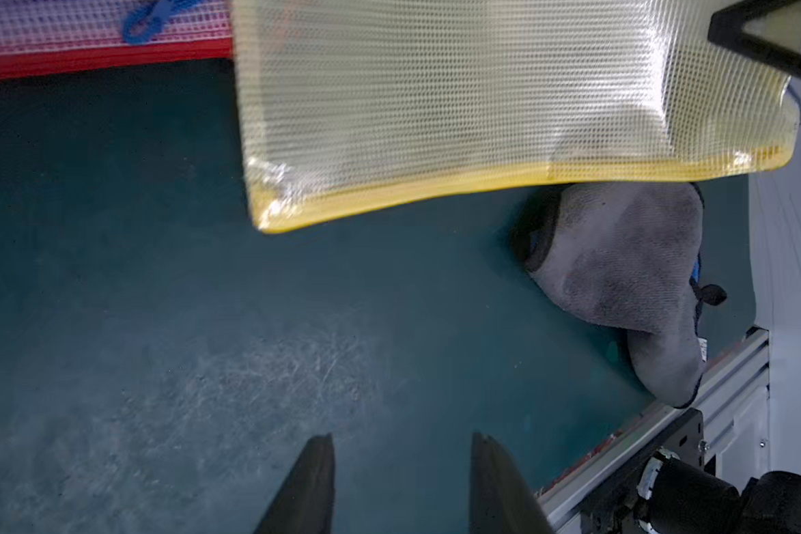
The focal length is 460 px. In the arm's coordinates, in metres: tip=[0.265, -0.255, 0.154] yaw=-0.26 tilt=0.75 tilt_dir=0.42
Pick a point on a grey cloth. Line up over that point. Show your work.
Grey cloth: pixel (608, 253)
Going straight down, the gripper lands at: (230, 323)
Offset right in the image ≈ 0.257 m
Offset up in the image ≈ 0.015 m
Image right, in the arm's axes = (cos(yaw), sin(yaw)) = (cos(-0.26), sin(-0.26)) = (0.966, -0.257)
Image up, in the arm's axes = (-sin(yaw), cos(yaw)) = (0.257, 0.966)
Move = offset right × image right + offset up × image up = 0.257 × (0.966, -0.257) + 0.015 × (0.257, 0.966) = (0.252, -0.052) m
New position = tip + move = (0.265, -0.255) + (0.252, -0.052) = (0.517, -0.307) m
Distance to move = √(0.252² + (-0.052)²) = 0.257 m
Lined up already (within 0.02 m)? 0.257 ≥ 0.02, so no
